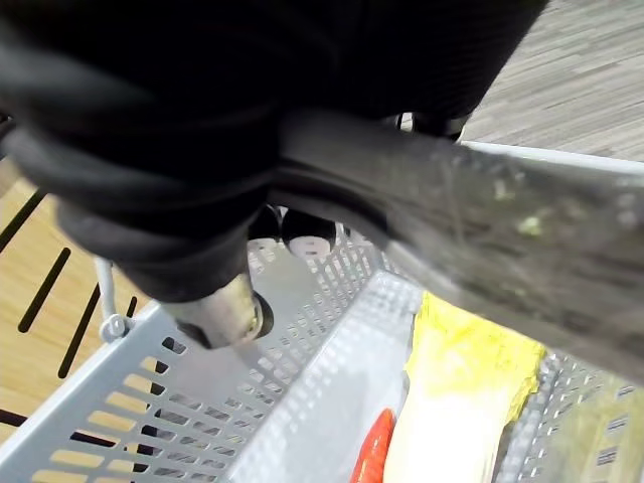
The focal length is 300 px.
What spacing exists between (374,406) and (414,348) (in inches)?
2.64

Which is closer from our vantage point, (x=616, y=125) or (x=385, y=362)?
(x=385, y=362)

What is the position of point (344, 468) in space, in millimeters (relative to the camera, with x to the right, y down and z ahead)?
(27, 192, 269)

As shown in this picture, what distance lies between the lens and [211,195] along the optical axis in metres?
0.057

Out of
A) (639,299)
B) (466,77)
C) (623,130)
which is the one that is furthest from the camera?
(623,130)

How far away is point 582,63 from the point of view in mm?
1049

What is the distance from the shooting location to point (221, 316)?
0.270ft

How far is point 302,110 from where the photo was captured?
60mm

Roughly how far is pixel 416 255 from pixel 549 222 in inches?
0.90

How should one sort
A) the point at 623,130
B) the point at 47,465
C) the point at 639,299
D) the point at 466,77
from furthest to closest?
the point at 623,130 → the point at 47,465 → the point at 466,77 → the point at 639,299

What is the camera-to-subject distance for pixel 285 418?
0.288 meters

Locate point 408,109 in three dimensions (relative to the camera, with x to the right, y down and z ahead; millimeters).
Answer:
(23, -35, 74)

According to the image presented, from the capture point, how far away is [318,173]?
63 millimetres

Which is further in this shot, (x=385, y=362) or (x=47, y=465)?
(x=385, y=362)

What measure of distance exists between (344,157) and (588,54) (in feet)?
5.187

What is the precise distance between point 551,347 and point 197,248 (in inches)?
2.85

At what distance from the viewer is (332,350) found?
0.319 metres

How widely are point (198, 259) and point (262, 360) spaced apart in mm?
225

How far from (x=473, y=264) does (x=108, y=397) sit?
0.698ft

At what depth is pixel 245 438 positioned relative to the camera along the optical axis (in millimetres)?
273

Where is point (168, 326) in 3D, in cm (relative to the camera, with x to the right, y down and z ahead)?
(-9.0, 4.6, 18.7)

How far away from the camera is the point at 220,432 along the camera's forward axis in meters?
0.252

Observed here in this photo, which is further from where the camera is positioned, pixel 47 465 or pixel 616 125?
pixel 616 125
